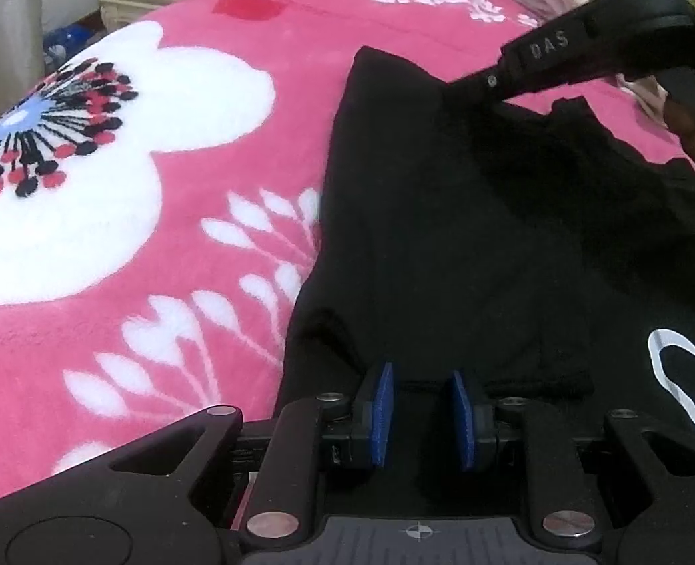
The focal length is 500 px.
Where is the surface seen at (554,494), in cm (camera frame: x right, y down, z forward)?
(3.0, 3.3, 6.6)

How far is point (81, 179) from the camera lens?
0.18m

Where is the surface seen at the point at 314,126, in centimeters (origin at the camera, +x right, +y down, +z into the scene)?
(-1.7, -7.5, 23.3)

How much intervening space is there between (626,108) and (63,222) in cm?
39.5

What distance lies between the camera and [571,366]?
0.531 ft

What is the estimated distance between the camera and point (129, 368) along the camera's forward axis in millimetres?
138

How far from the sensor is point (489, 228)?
0.682 feet

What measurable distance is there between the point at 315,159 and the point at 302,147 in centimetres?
1.1

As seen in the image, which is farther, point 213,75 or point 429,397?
point 213,75

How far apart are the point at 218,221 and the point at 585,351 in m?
0.15

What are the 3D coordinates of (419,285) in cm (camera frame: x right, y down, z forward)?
(2.6, 0.1, 18.0)

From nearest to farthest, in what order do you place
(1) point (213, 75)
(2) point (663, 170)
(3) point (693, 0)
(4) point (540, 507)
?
(4) point (540, 507) → (3) point (693, 0) → (1) point (213, 75) → (2) point (663, 170)

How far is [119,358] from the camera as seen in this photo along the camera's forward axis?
140mm

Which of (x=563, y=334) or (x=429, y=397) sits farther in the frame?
(x=563, y=334)

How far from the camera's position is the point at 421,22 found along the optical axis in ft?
1.14

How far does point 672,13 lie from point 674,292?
13.9 centimetres

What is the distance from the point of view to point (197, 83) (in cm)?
23.9

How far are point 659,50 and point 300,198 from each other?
0.512ft

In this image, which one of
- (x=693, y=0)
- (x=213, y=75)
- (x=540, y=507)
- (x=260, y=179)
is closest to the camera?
(x=540, y=507)

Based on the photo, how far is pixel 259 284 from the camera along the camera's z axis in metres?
0.17

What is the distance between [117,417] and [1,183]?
12.2 cm

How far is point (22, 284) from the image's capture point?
0.481ft

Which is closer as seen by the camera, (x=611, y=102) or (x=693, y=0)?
(x=693, y=0)
